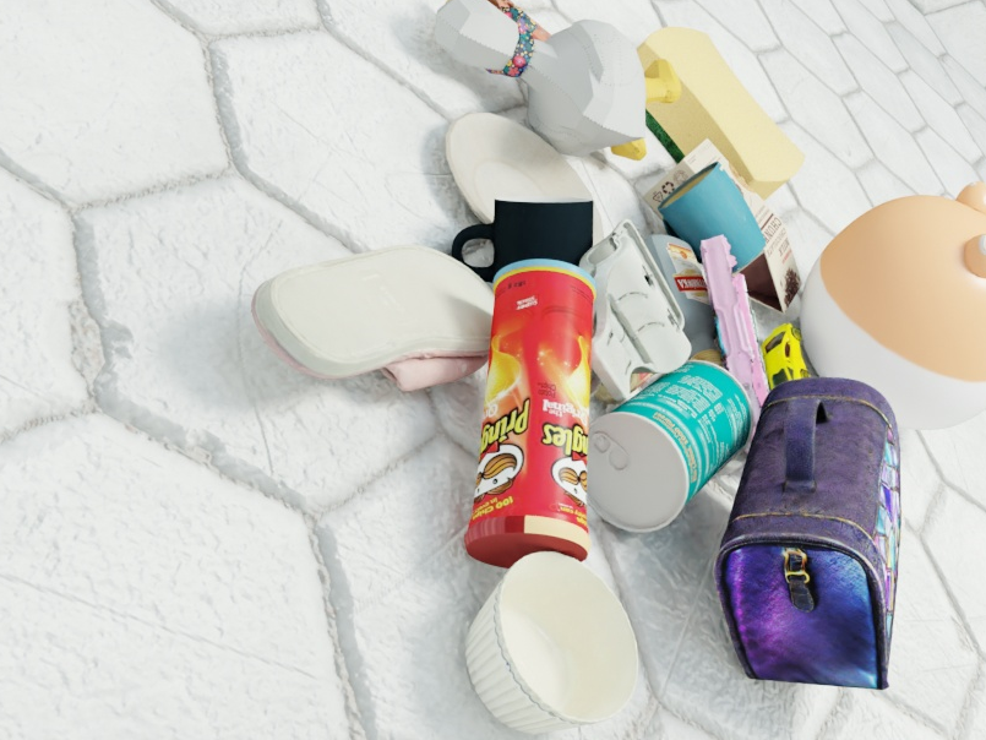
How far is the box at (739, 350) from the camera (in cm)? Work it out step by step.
Edge pixels: (710, 237), (755, 428)
Actual size across the line of sight ≈ 19.8 cm
Size in the image = √((755 − 710)² + (428 − 237)²) = 196 px
Focal length ≈ 1120 px
Depth = focal length × actual size ÷ size in the image = 1120 × 19.8 ÷ 196 = 113.1 cm
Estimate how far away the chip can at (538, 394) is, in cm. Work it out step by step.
Edge pixels: (530, 260), (524, 556)
Actual size across the line of sight ≈ 21.7 cm
Size in the image = √((530 − 524)² + (556 − 260)²) = 296 px
Depth = focal length × actual size ÷ size in the image = 1120 × 21.7 ÷ 296 = 82.1 cm
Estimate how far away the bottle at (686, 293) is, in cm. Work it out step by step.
Edge pixels: (665, 233), (714, 351)
Actual size across the line of sight ≈ 13.0 cm
Size in the image = √((714 − 665)² + (351 − 233)²) = 128 px
Depth = focal length × actual size ÷ size in the image = 1120 × 13.0 ÷ 128 = 113.8 cm
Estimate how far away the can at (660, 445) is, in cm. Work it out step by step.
Edge pixels: (592, 510), (729, 374)
Actual size across the line of sight ≈ 16.2 cm
Size in the image = √((729 − 592)² + (510 − 374)²) = 193 px
Depth = focal length × actual size ÷ size in the image = 1120 × 16.2 ÷ 193 = 94.0 cm
